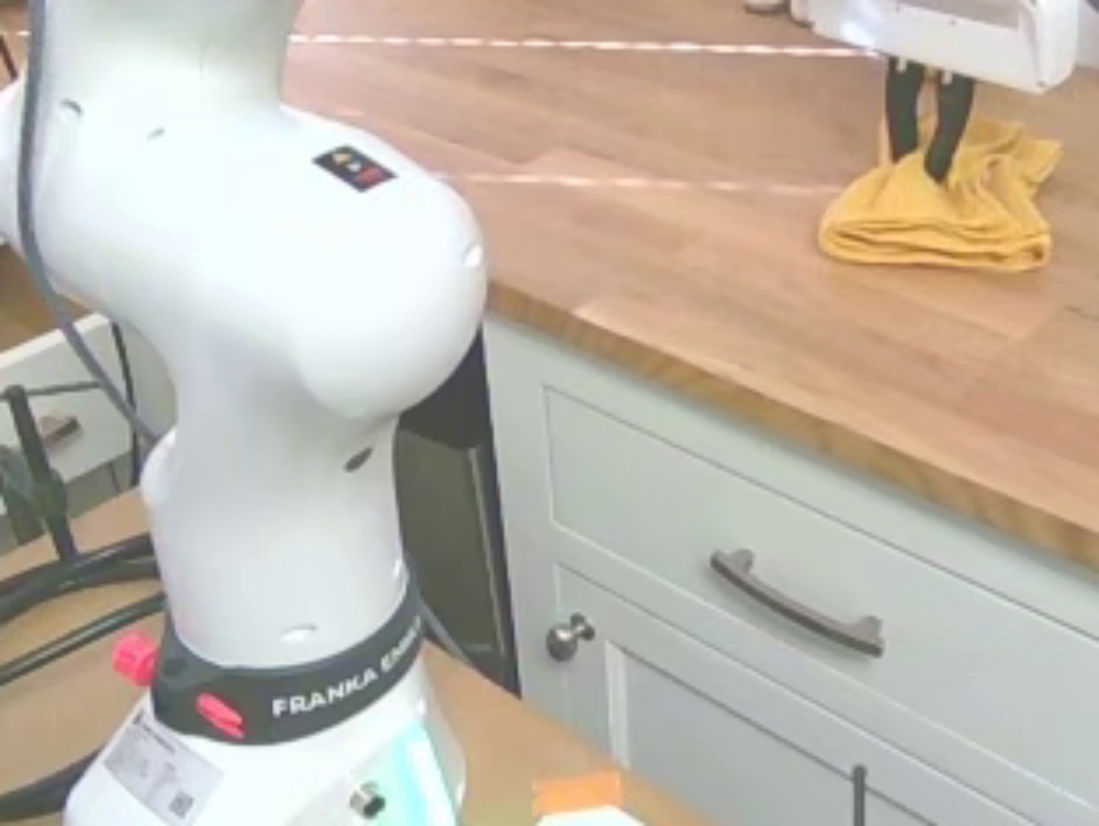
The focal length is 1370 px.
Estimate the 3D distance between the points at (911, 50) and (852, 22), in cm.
5.3
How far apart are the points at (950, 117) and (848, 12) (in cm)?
10.6
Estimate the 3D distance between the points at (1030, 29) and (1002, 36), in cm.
2.3
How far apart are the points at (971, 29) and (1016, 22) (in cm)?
3.3
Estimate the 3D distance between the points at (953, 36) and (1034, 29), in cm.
6.4
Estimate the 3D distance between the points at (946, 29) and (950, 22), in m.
0.006
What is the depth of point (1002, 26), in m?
0.91
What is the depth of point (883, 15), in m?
0.97
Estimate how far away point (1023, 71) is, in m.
0.92
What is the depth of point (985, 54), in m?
0.93
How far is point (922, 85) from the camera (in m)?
1.00
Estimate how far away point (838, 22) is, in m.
1.00
